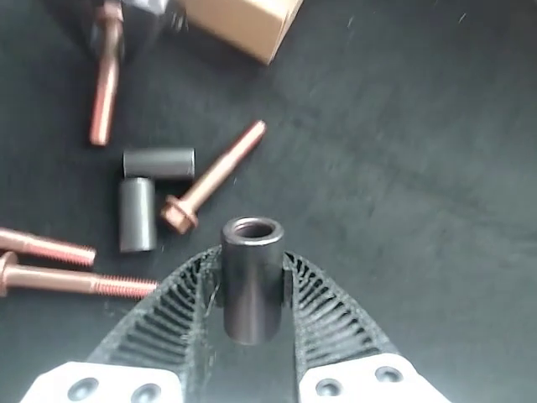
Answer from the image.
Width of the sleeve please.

Approximately 19 mm

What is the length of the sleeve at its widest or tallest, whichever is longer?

Approximately 41 mm

